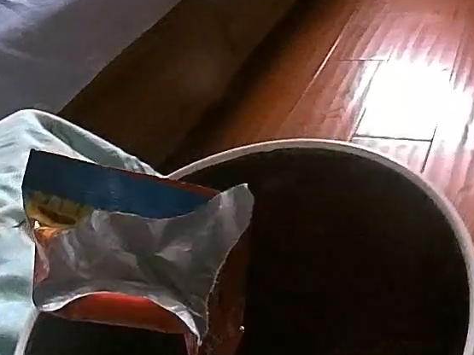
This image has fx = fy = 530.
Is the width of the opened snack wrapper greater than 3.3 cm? yes
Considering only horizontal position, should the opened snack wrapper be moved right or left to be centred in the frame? right
